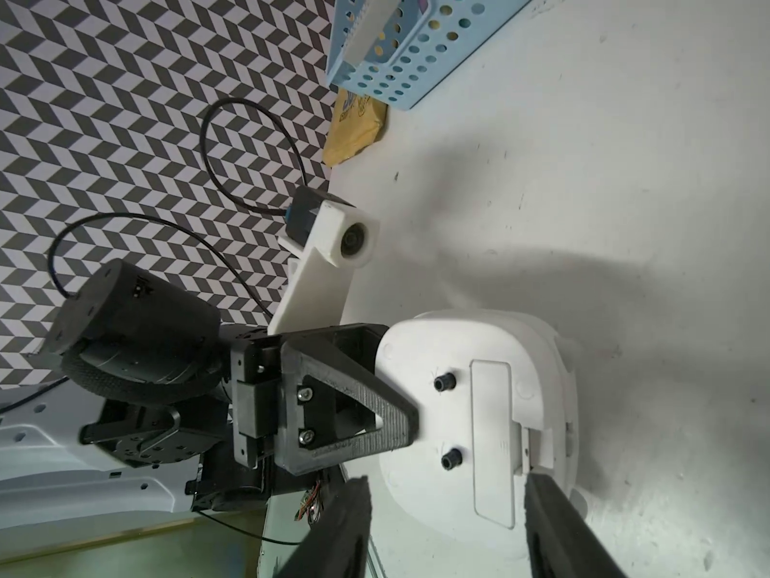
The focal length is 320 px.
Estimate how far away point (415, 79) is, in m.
0.27
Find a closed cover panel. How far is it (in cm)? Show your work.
Location: (491, 441)
Edge pixels: (473, 445), (519, 444)
Size in pixels = sqrt((519 - 473)^2 + (445 - 444)^2) = 46 px
True size ≈ 1.6 cm
Depth = focal length * true size / size in pixels = 320 * 1.6 / 46 = 11.1 cm
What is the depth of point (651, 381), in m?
0.12
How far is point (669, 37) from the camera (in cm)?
12.7
